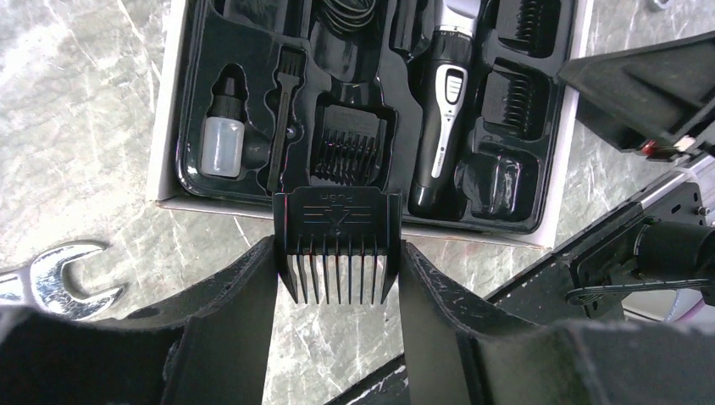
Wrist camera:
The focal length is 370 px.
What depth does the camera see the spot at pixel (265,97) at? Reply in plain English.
Somewhere near 20.4 centimetres.
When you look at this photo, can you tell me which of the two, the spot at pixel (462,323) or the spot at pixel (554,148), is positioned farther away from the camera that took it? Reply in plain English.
The spot at pixel (554,148) is further away.
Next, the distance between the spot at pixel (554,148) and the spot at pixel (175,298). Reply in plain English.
Somewhere around 27.5 centimetres.
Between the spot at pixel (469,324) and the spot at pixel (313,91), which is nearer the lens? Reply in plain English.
The spot at pixel (469,324) is closer to the camera.
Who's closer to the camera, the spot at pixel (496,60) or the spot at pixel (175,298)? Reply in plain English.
Going with the spot at pixel (175,298).
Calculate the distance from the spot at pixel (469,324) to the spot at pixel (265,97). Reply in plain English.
Estimated: 17.4 centimetres.
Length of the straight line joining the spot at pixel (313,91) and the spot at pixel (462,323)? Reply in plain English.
I get 17.5 centimetres.
